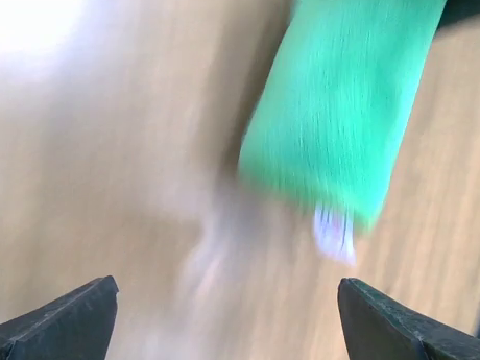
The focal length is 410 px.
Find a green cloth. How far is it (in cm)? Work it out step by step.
Location: (325, 135)
Edges: (273, 64), (411, 106)
Apparent size = √((411 - 273)² + (106 - 64)²) = 144 px
Physical size ≈ 6.4 cm
Depth = focal length × physical size / apparent size = 410 × 6.4 / 144 = 18.2 cm
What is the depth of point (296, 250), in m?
0.239
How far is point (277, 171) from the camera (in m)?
0.172
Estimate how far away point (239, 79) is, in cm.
20.7
